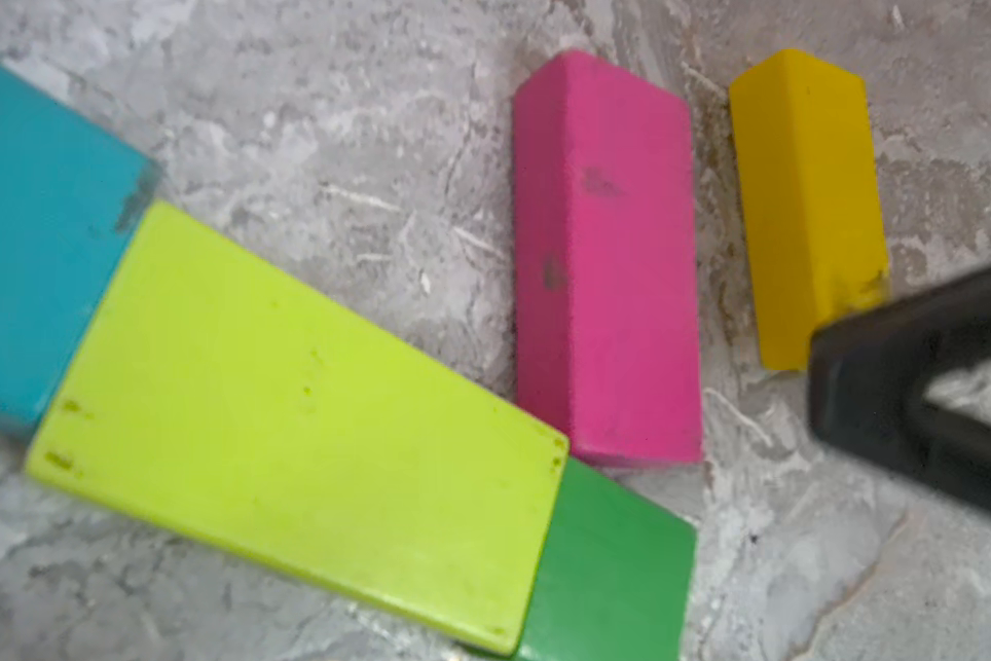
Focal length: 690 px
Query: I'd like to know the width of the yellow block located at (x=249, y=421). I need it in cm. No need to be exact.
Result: 3 centimetres.
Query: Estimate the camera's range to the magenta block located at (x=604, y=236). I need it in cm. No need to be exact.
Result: 11 centimetres.
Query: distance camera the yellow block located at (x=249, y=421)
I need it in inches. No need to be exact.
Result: 3 inches.
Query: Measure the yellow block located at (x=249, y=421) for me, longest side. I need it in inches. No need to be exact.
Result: 2 inches.
